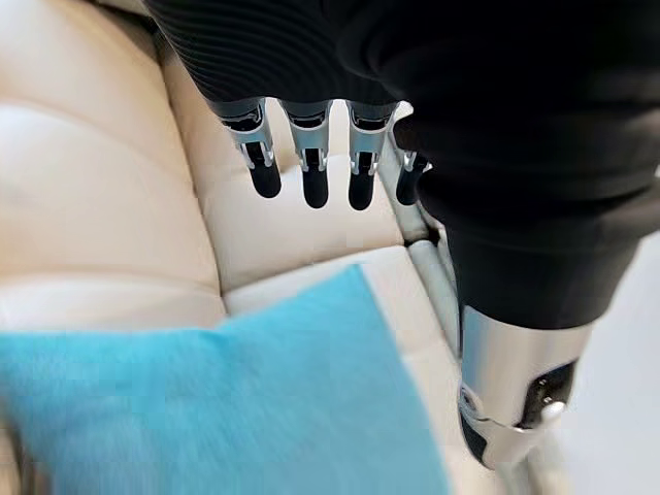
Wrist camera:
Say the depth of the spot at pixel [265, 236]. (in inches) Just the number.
20.6
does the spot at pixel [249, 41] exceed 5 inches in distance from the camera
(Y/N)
N
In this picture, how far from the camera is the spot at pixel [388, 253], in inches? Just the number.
20.9
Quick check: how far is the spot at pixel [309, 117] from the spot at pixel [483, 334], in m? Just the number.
0.117
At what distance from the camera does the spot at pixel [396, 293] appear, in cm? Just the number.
50.5
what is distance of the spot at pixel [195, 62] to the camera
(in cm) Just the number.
8.2
